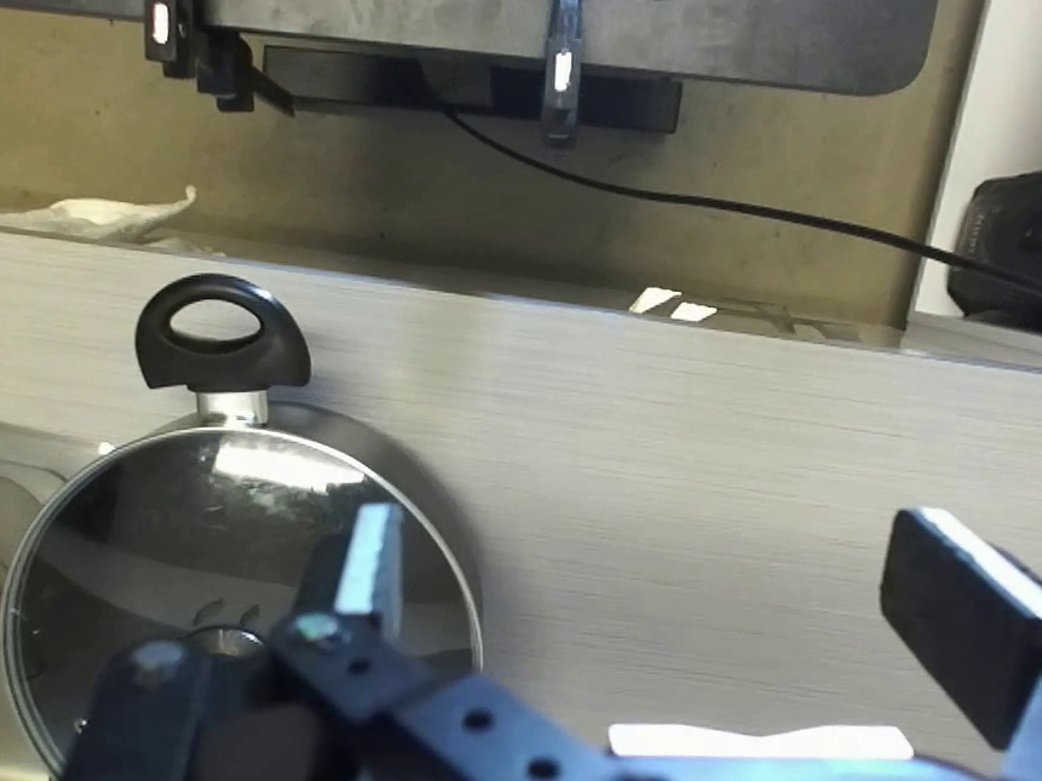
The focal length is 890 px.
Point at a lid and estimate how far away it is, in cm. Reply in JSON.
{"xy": [177, 540], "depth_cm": 44.0}
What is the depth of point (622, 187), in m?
1.387
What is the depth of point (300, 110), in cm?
136.2
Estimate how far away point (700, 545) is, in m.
0.532
